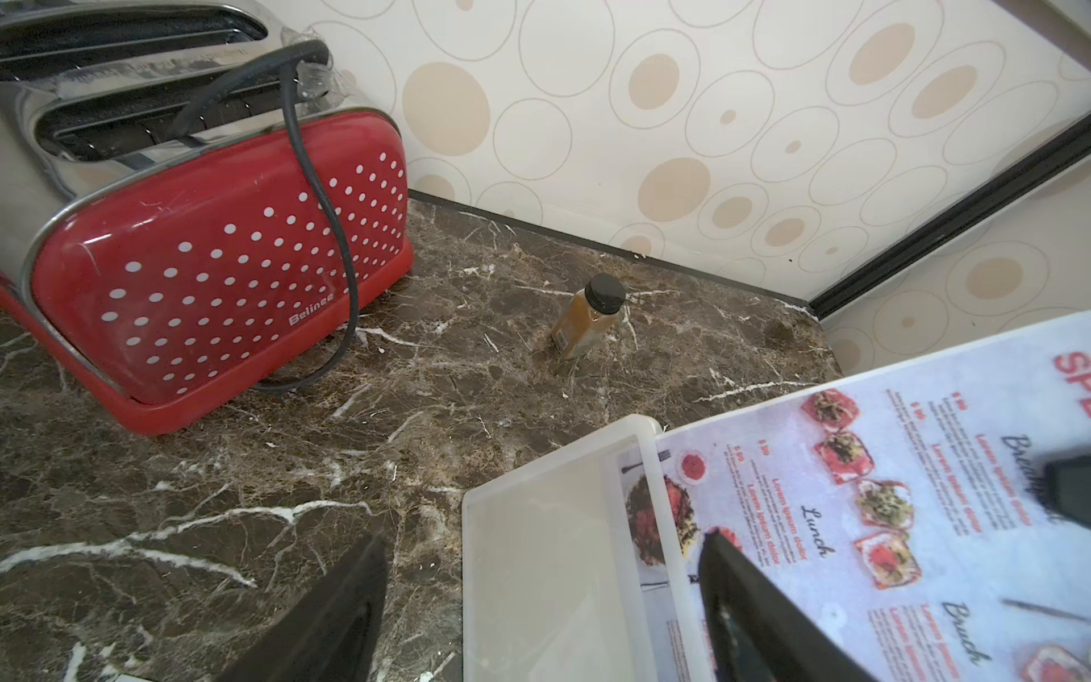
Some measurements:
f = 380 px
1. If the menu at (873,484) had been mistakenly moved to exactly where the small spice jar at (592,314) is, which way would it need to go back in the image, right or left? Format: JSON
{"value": "right"}
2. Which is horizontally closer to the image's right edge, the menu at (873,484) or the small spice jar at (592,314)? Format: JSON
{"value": "the menu"}
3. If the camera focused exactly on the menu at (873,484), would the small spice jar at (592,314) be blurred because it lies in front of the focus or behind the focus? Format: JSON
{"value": "behind the focus"}
